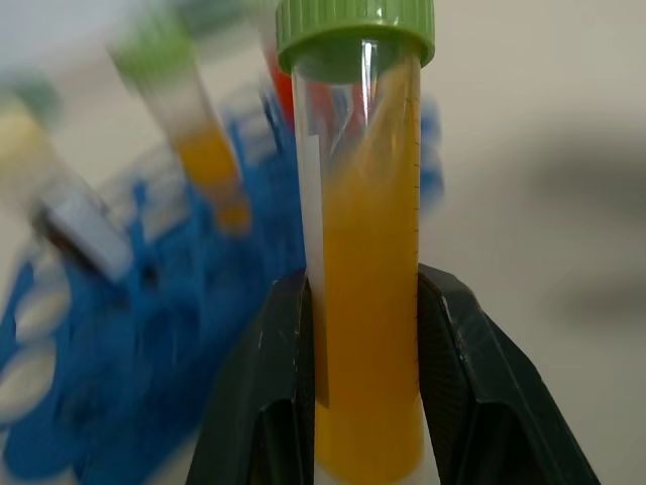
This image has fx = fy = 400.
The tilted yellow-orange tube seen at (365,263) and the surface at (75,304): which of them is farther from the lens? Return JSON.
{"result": "surface at (75,304)"}
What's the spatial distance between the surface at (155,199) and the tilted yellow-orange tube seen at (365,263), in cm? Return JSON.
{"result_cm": 18.2}
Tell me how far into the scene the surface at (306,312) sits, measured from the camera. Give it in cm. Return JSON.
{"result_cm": 8.5}
